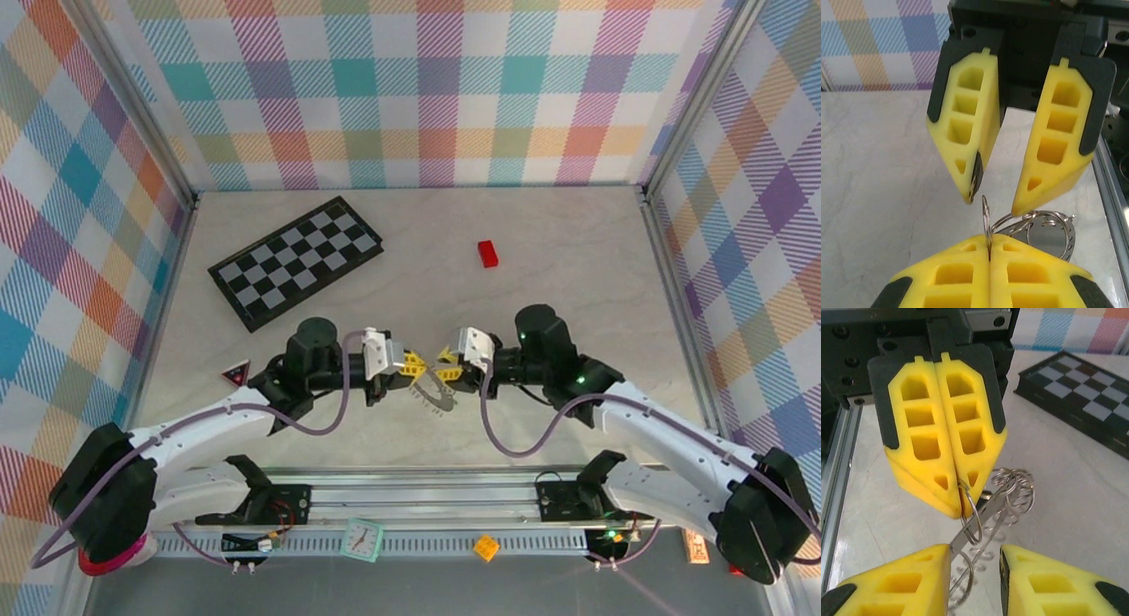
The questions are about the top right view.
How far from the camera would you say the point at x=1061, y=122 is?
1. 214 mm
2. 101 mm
2
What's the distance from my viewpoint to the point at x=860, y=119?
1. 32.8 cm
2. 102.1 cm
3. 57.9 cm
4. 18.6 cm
3
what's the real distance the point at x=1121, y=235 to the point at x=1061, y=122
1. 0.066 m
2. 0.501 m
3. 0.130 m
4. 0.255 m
4
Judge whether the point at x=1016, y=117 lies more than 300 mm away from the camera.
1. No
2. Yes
2
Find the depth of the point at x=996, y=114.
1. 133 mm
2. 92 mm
1
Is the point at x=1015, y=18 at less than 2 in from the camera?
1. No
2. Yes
1
